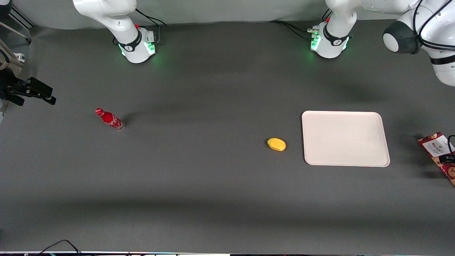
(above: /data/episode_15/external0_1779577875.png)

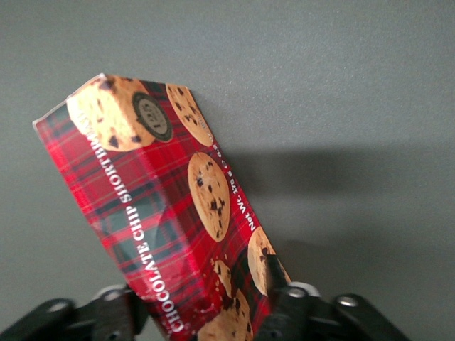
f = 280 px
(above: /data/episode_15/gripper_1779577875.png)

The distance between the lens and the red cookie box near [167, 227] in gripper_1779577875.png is 0.11 m.
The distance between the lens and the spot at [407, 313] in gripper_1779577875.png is 0.18 m.
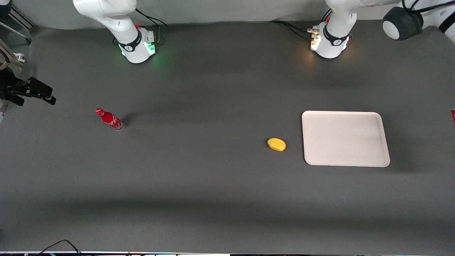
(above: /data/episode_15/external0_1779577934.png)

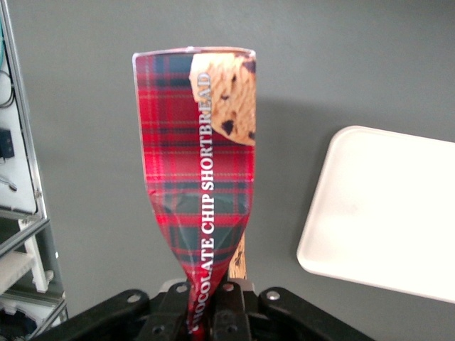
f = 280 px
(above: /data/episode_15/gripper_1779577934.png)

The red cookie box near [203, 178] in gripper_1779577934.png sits 0.10 m from the camera.
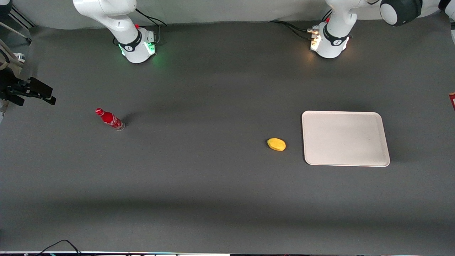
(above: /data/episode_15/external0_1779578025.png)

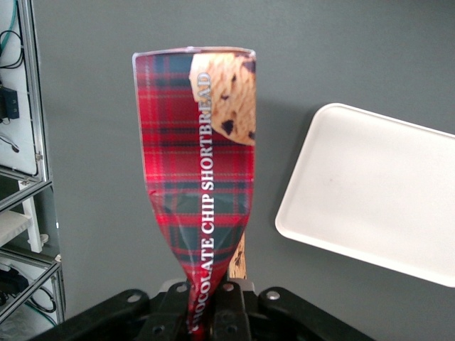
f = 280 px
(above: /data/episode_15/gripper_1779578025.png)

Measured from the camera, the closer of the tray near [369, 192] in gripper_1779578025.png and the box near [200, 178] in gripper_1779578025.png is the box.
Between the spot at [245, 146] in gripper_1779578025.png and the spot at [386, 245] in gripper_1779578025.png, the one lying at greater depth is the spot at [386, 245] in gripper_1779578025.png.
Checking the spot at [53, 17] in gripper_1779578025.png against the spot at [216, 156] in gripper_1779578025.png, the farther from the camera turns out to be the spot at [53, 17] in gripper_1779578025.png.
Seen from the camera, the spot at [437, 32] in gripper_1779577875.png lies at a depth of 0.15 m.
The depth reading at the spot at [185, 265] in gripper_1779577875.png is 0.11 m.
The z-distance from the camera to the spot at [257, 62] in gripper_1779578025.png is 0.43 m.
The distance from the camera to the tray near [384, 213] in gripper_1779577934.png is 0.42 m.
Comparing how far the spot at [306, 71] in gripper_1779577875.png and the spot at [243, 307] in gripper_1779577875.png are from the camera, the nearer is the spot at [243, 307] in gripper_1779577875.png.
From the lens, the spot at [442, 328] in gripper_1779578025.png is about 0.55 m away.
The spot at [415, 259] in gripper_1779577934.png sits 0.45 m from the camera.
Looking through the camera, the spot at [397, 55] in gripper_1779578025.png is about 0.40 m away.
